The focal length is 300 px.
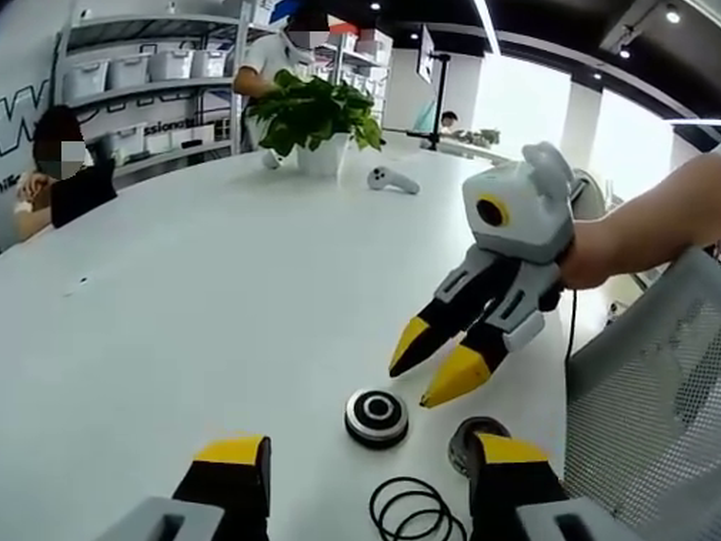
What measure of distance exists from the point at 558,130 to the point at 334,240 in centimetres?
536.4

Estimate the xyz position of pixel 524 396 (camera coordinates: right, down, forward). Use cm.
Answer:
(14.0, 10.5, 21.5)

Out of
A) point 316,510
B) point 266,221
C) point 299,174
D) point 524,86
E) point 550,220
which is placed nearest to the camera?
point 316,510

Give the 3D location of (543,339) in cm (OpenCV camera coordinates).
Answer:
(20.1, 7.2, 28.3)

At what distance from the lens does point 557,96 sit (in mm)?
3697

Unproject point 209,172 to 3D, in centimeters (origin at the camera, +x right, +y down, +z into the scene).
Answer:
(-50.9, -34.0, 89.1)

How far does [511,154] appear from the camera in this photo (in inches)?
173.97

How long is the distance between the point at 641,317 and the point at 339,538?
1.019 ft

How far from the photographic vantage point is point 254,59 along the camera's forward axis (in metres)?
1.165

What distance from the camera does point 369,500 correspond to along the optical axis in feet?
0.461

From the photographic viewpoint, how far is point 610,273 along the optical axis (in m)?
0.209

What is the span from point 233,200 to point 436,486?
63.1cm

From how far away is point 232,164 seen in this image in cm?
98.3

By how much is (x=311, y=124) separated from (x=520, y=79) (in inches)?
203.70

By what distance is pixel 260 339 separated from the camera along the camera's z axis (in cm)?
25.7

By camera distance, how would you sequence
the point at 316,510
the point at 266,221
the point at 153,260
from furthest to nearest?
the point at 266,221, the point at 153,260, the point at 316,510

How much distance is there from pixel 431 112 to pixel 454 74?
12.141 feet

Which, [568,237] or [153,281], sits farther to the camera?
[153,281]

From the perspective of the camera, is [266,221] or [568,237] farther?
[266,221]

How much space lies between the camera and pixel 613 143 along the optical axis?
3.349 metres

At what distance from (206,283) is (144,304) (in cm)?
8.2

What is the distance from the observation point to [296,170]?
87.7 centimetres
